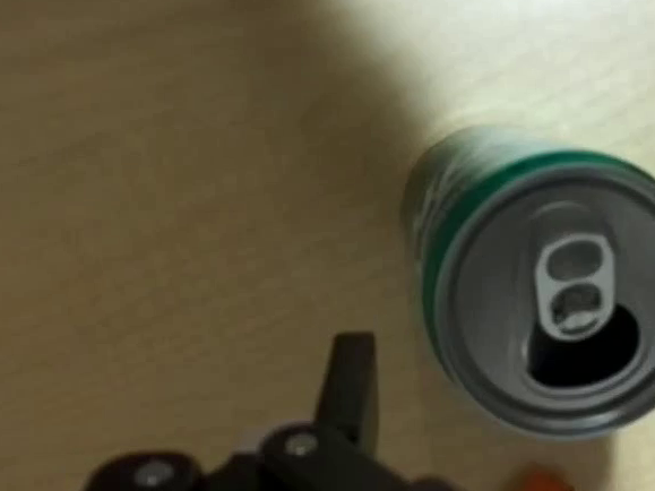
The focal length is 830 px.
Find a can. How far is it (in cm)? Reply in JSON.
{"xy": [559, 250], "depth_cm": 15.2}
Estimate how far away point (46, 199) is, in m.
0.239
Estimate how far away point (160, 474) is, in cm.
10.5
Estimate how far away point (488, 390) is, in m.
0.160
